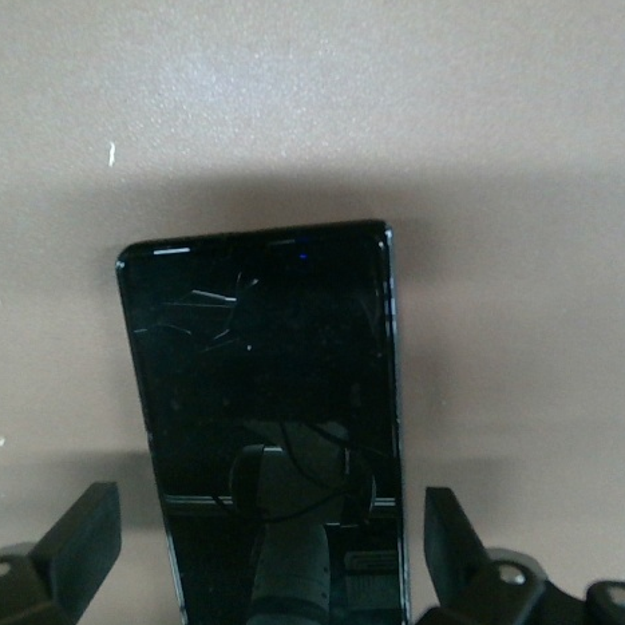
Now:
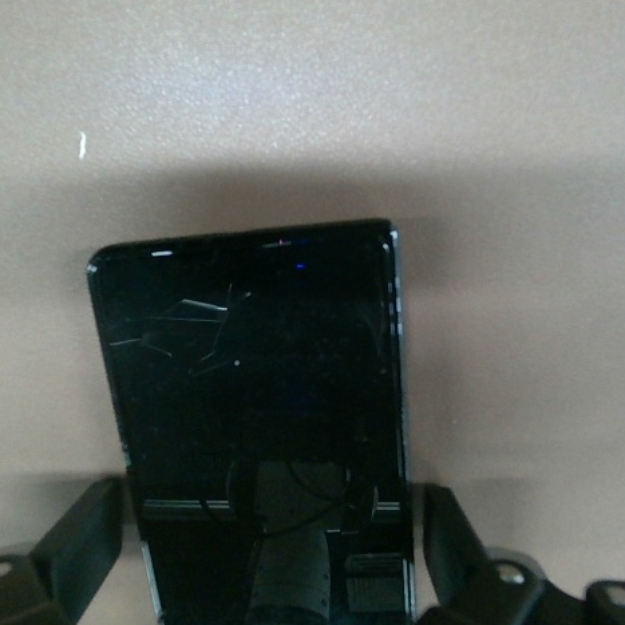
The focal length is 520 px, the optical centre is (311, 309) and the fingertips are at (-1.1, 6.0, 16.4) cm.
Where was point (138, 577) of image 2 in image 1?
[162, 552]
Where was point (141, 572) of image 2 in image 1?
[164, 547]
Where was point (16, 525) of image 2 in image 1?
[46, 498]
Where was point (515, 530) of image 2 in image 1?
[499, 505]
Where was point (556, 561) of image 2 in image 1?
[536, 531]
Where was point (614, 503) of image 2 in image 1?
[589, 479]
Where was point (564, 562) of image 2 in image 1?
[543, 533]
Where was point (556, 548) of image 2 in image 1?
[535, 519]
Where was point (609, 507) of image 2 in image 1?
[584, 482]
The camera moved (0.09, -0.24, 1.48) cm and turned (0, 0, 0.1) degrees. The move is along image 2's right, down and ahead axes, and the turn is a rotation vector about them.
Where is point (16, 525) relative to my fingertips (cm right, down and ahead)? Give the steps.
In image 1: (46, 498)
Lens distortion: small
With the camera's turn undone = (46, 498) rotated by (0, 0, -0.1) degrees = (46, 498)
Disparity in x = 46 - 16 = 30 px
Pixels from centre = 46 - 311 = -265 px
Depth = (focal length * move right - pixels from centre * move ahead) / disparity = (520 * 0.09 - (-265) * 1.48) / 30 = (46.8 - (-392.2)) / 30 = 439 / 30 = 14.6 cm
Right of the camera = (x - centre x) * depth / focal length = (16 - 311) * 14.6 / 520 = -8.3 cm
Down from the camera = (y - centre y) * depth / focal length = (525 - 309) * 14.6 / 520 = 6.1 cm
From the fingertips = (right, down, depth) - fingertips = (-8.3, 6.1, 14.6) - (-1.1, 6.0, 16.4) = (-7.2, 0.1, -1.8) cm
Is that point where the fingertips would close? no
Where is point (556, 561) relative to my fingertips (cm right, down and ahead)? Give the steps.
In image 1: (536, 531)
Lens distortion: small
With the camera's turn undone = (536, 531) rotated by (0, 0, -0.1) degrees = (536, 531)
Disparity in y = 531 - 561 = -30 px
Pixels from centre = 531 - 309 = 222 px
Depth = (focal length * move down - pixels from centre * move ahead) / disparity = (520 * (-0.24) - 222 * 1.48) / (-30) = (-124.8 - 328.56) / (-30) = -453.36 / (-30) = 15.1 cm
Right of the camera = (x - centre x) * depth / focal length = (556 - 311) * 15.1 / 520 = 7.1 cm
Down from the camera = (y - centre y) * depth / focal length = (561 - 309) * 15.1 / 520 = 7.3 cm
From the fingertips = (right, down, depth) - fingertips = (7.1, 7.3, 15.1) - (-1.1, 6.0, 16.4) = (8.2, 1.3, -1.3) cm
Is that point where the fingertips would close? no
